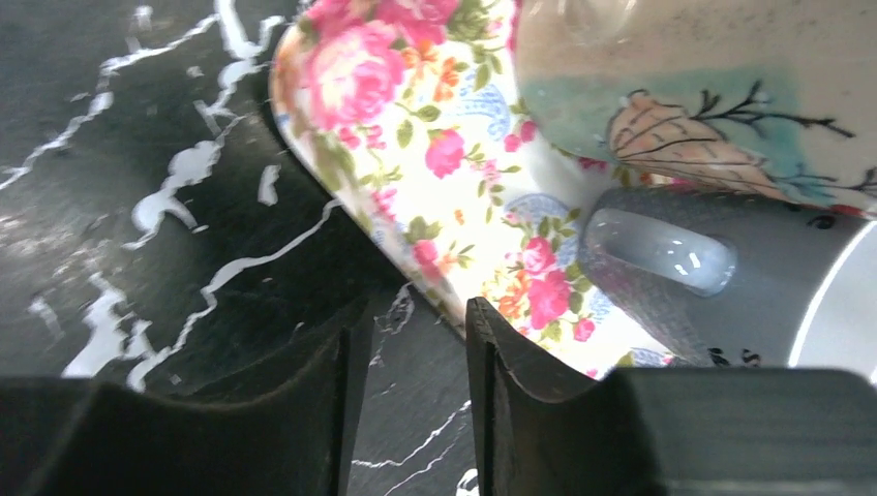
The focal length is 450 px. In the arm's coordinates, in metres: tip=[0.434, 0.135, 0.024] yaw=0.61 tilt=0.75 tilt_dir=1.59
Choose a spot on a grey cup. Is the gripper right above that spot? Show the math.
Grey cup: pixel (745, 299)
Where the gripper would land: (402, 295)
Gap right in the picture: about 0.067 m
Gap up in the picture: about 0.013 m
Picture right, in the arm's axes = (cos(yaw), sin(yaw)) = (cos(0.61), sin(0.61)) = (0.820, 0.573)
Picture up, in the arm's axes = (-sin(yaw), cos(yaw)) = (-0.573, 0.820)
Move = gap right * picture right + gap up * picture up = 0.067 * (0.820, 0.573) + 0.013 * (-0.573, 0.820) = (0.047, 0.049) m
Goal = tip + move = (0.434, 0.135) + (0.047, 0.049) = (0.481, 0.184) m
Length of the move = sqrt(0.047^2 + 0.049^2) = 0.068 m
Lined up (within 0.02 m)? 0.068 >= 0.02, so no
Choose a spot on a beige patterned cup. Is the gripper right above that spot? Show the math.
Beige patterned cup: pixel (703, 93)
Where the gripper would land: (402, 295)
Gap right in the picture: about 0.036 m
Gap up in the picture: about 0.064 m
Picture right, in the arm's axes = (cos(yaw), sin(yaw)) = (cos(0.61), sin(0.61)) = (0.820, 0.573)
Picture up, in the arm's axes = (-sin(yaw), cos(yaw)) = (-0.573, 0.820)
Move = gap right * picture right + gap up * picture up = 0.036 * (0.820, 0.573) + 0.064 * (-0.573, 0.820) = (-0.007, 0.073) m
Goal = tip + move = (0.434, 0.135) + (-0.007, 0.073) = (0.427, 0.208) m
Length of the move = sqrt((-0.007)^2 + 0.073^2) = 0.073 m
Lined up (within 0.02 m)? 0.073 >= 0.02, so no
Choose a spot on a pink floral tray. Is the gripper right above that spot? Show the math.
Pink floral tray: pixel (455, 155)
Where the gripper would land: (402, 295)
Gap right in the picture: about 0.012 m
Gap up in the picture: about 0.049 m
Picture right, in the arm's axes = (cos(yaw), sin(yaw)) = (cos(0.61), sin(0.61)) = (0.820, 0.573)
Picture up, in the arm's axes = (-sin(yaw), cos(yaw)) = (-0.573, 0.820)
Move = gap right * picture right + gap up * picture up = 0.012 * (0.820, 0.573) + 0.049 * (-0.573, 0.820) = (-0.018, 0.047) m
Goal = tip + move = (0.434, 0.135) + (-0.018, 0.047) = (0.416, 0.182) m
Length of the move = sqrt((-0.018)^2 + 0.047^2) = 0.050 m
Lined up (within 0.02 m)? 0.050 >= 0.02, so no
